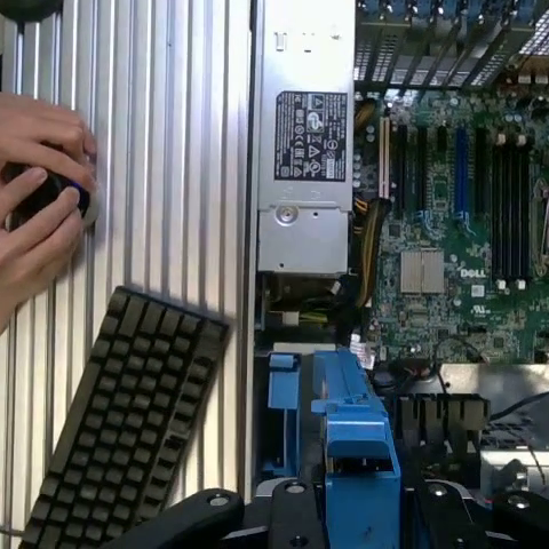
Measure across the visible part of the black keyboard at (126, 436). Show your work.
Physical span ≈ 11.8 cm
Opposite edges: (68, 415), (182, 458)
Span in pixels = √((182 − 68)² + (458 − 415)²) = 122 px
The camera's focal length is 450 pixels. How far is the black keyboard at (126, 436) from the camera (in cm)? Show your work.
Depth = focal length × physical span / span in pixels = 450 × 11.8 / 122 = 43.5 cm
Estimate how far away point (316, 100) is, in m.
0.317
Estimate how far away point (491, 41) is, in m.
0.385
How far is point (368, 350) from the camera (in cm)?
45.7
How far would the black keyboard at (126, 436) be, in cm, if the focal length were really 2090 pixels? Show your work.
Depth = focal length × physical span / span in pixels = 2090 × 11.8 / 122 = 202.1 cm
